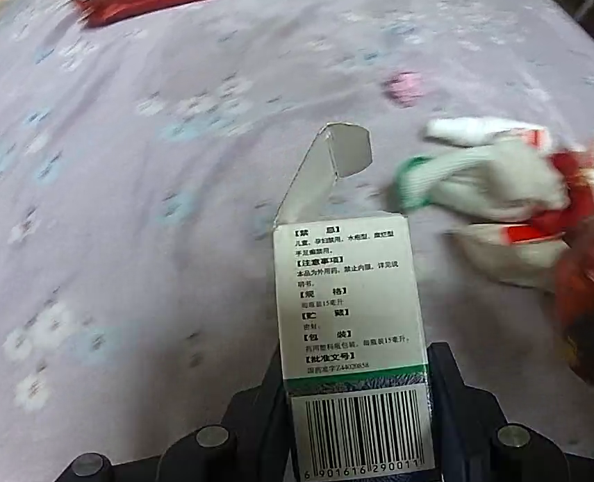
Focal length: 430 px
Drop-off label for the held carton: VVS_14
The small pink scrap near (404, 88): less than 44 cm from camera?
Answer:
Yes
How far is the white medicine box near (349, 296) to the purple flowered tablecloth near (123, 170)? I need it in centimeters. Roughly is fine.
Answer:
The distance is about 21 cm.
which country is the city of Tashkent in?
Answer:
Uzbekistan
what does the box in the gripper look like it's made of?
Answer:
Thin printed cardboard
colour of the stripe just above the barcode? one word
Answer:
Green
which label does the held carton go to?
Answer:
The held carton goes to VVS_14.
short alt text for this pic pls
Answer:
Gripper holding an open medicine box
